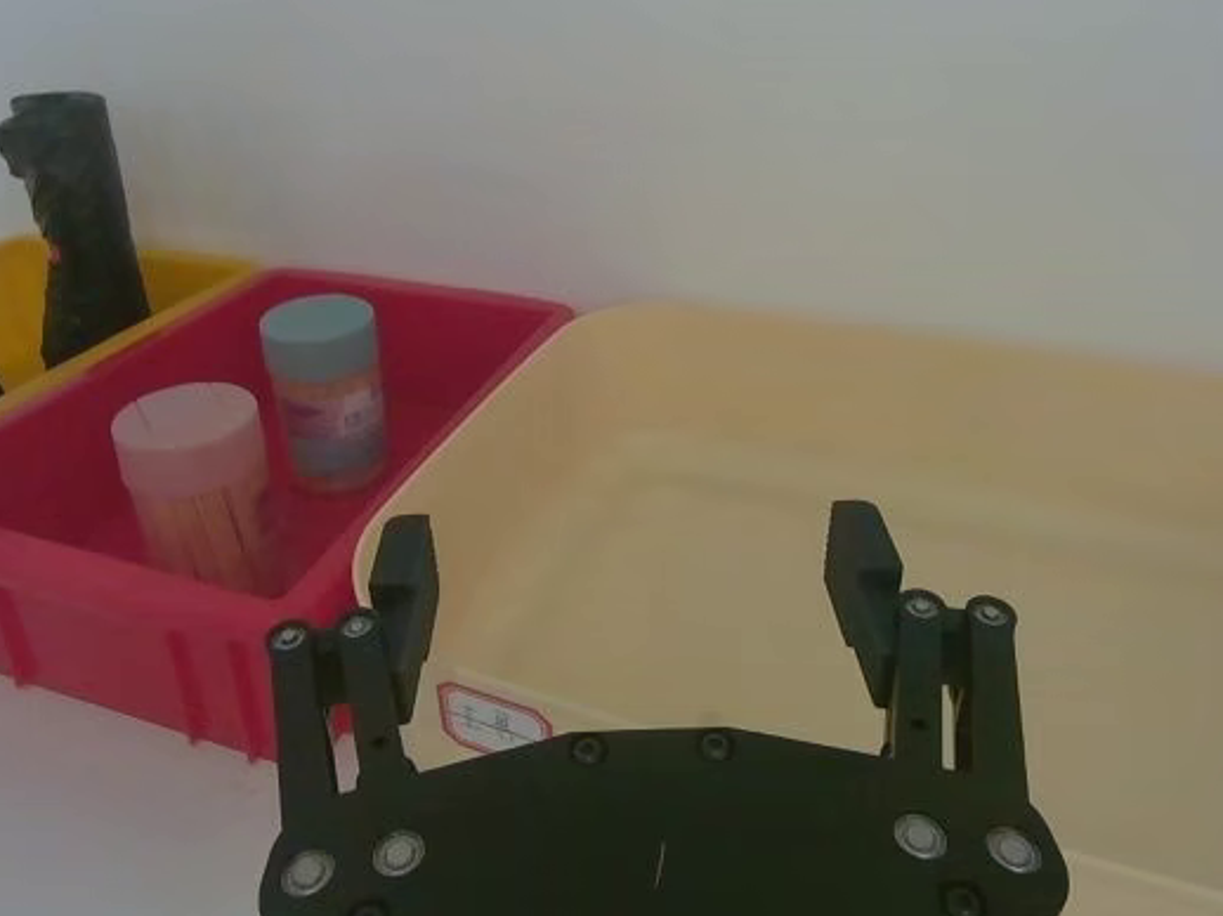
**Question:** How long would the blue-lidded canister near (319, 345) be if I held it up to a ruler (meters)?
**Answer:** About 0.088 meters.

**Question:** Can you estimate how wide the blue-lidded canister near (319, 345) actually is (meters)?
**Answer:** About 0.045 meters.

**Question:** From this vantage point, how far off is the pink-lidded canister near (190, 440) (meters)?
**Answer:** About 0.314 meters.

